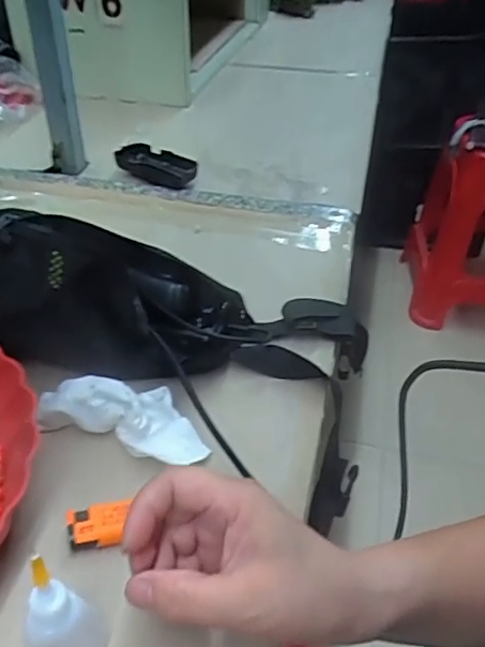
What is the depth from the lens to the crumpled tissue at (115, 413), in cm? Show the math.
Edges: (37, 410), (211, 451)
Physical size parallel to the image plane ~ 11.8 cm
Size in pixels = sqrt((211 - 37)**2 + (451 - 410)**2) = 179 px
Focal length ~ 610 px
Distance = focal length * physical size / size in pixels = 610 * 11.8 / 179 = 40.2 cm
